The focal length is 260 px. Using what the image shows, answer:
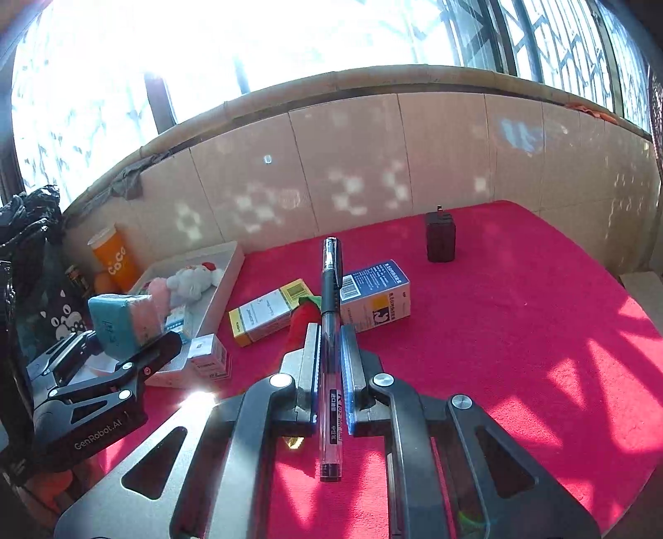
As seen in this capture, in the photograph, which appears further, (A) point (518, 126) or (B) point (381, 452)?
(A) point (518, 126)

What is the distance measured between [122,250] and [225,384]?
0.448 m

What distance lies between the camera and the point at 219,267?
48.9 centimetres

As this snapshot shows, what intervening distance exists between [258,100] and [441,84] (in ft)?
1.216

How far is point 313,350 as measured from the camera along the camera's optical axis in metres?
0.096

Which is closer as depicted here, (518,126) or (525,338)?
(525,338)

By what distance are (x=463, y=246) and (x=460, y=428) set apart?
38.1cm

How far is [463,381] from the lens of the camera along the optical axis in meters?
0.203

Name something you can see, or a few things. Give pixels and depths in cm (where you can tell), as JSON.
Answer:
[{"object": "red strawberry toy", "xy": [303, 326]}, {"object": "black-capped pen", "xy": [330, 315], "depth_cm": 13.0}, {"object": "black charger", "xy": [440, 243], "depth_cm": 33.7}, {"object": "pack", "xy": [120, 321], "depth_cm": 12.2}, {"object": "blue-and-white box", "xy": [375, 294], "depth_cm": 26.4}, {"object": "small white box", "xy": [209, 357], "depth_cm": 24.5}]

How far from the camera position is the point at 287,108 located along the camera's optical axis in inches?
16.04

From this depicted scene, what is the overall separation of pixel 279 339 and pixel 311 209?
271 mm

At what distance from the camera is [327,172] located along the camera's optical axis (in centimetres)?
44.5

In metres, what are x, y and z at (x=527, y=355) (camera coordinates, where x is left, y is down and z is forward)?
(-0.207, 0.088, 0.196)

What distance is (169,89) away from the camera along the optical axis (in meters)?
0.407

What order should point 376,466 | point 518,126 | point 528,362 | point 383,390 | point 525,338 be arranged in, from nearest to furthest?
point 383,390
point 376,466
point 528,362
point 525,338
point 518,126

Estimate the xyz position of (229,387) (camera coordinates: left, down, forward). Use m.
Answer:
(0.115, 0.135, 0.260)

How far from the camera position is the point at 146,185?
1.366ft

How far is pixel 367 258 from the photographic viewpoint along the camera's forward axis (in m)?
0.409
